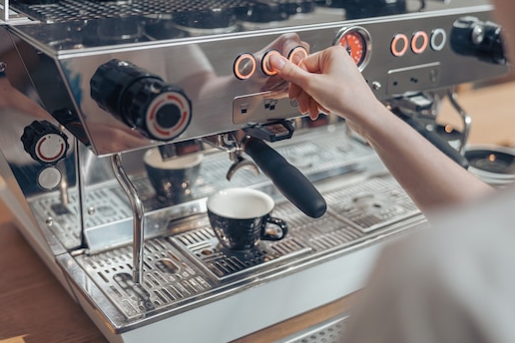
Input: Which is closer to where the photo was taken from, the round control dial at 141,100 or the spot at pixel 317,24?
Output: the round control dial at 141,100
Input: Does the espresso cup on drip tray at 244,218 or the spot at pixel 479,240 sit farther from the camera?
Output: the espresso cup on drip tray at 244,218
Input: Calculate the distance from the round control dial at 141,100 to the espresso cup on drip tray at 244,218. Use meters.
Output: 0.289 m
